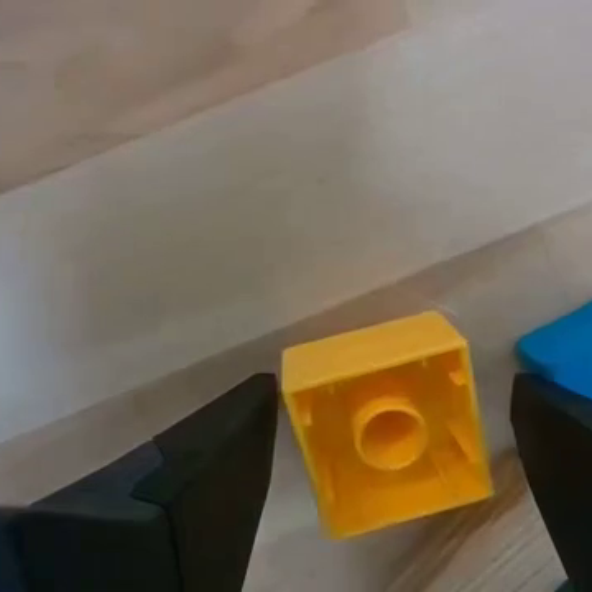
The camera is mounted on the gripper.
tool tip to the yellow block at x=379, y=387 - 15 mm
